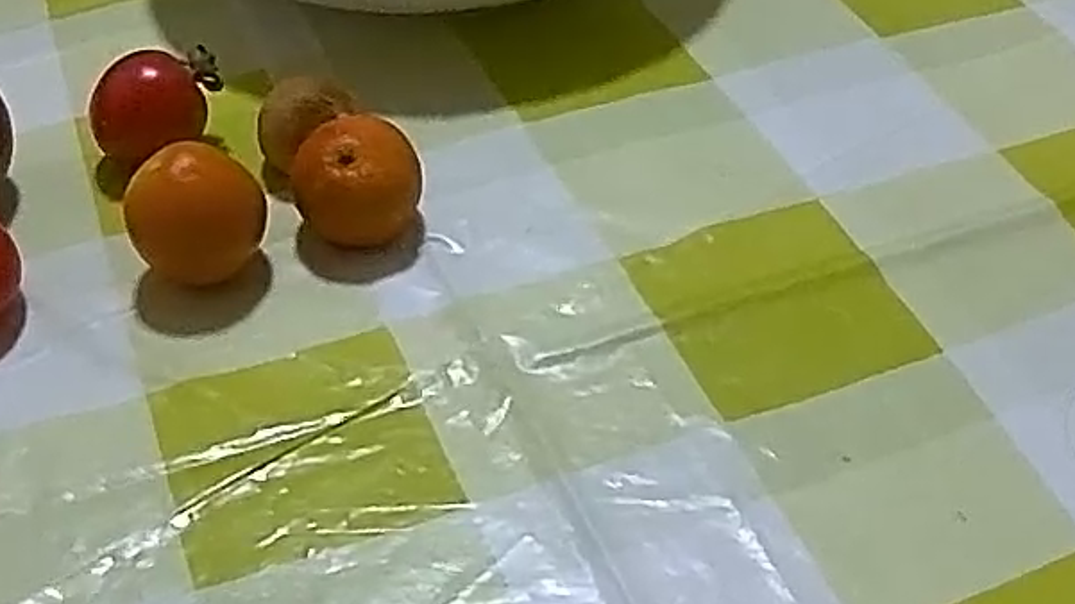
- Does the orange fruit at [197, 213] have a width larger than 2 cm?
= Yes
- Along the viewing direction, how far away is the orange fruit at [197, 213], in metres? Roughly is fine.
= 0.29
